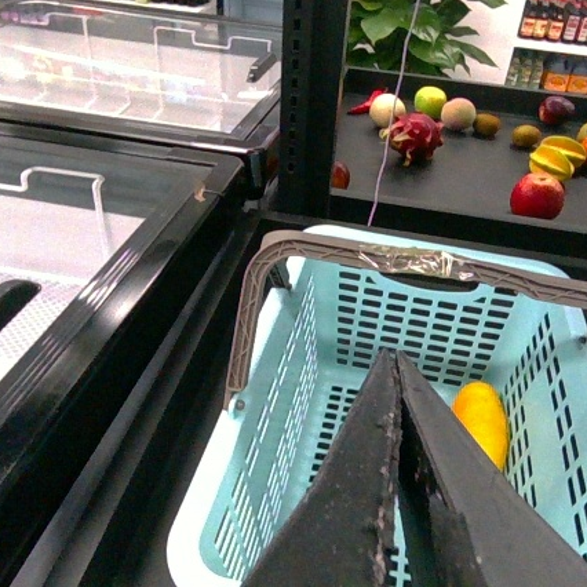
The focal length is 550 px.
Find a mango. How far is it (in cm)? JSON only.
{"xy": [484, 423], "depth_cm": 57.6}
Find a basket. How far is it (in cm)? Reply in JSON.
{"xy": [192, 502], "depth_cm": 34.3}
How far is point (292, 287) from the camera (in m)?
0.519
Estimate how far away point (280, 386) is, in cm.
49.3
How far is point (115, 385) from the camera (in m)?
0.522
